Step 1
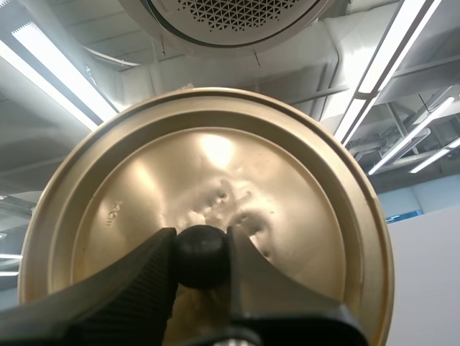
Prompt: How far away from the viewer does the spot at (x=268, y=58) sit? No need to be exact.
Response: ~2.0 metres

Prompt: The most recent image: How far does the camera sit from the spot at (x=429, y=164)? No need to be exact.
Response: ~5.9 metres

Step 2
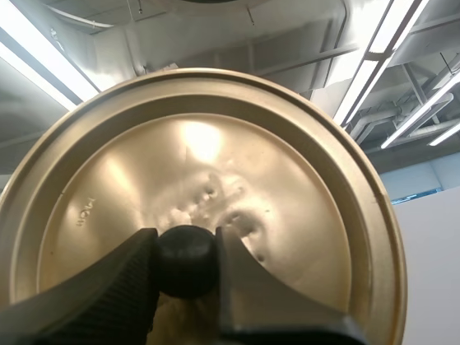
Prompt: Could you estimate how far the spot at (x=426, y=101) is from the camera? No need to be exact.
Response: ~4.1 metres

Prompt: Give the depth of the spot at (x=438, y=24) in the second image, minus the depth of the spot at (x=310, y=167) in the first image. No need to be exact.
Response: 2.1 metres

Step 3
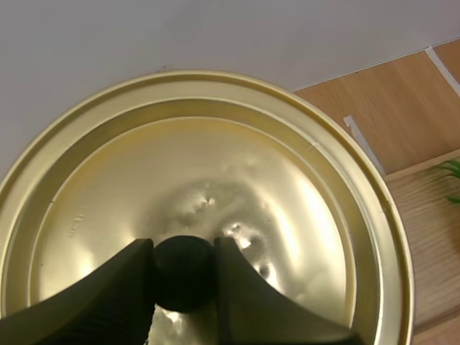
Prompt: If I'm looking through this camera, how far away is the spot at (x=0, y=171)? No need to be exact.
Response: ~0.4 metres

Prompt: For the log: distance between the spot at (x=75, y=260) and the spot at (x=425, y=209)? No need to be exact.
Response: ~0.4 metres

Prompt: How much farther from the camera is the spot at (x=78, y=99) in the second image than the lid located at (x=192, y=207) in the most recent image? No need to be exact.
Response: 1.7 metres

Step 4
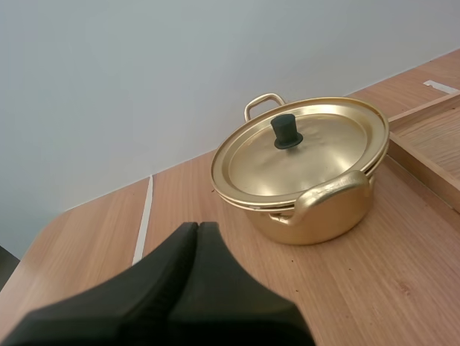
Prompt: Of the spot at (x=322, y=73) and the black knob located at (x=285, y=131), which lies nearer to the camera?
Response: The black knob located at (x=285, y=131)

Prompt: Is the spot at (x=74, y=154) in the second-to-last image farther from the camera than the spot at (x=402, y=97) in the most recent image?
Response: No

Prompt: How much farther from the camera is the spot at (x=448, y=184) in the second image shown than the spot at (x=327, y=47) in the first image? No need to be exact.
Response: 3.7 metres

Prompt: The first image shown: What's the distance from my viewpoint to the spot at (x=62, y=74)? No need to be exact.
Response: ~1.4 metres

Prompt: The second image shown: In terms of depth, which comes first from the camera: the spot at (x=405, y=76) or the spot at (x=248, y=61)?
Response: The spot at (x=248, y=61)

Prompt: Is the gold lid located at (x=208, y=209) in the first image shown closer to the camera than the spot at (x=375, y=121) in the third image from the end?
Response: Yes

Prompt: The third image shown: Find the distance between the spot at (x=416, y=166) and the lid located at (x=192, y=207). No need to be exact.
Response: ~0.3 metres

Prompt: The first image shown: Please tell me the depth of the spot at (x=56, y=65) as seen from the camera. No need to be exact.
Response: ~1.4 metres

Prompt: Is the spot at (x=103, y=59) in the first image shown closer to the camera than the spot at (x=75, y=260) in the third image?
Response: No

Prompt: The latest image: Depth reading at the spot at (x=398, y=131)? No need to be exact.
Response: ~0.3 metres

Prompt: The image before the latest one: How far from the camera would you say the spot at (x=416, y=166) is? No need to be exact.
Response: ~0.4 metres

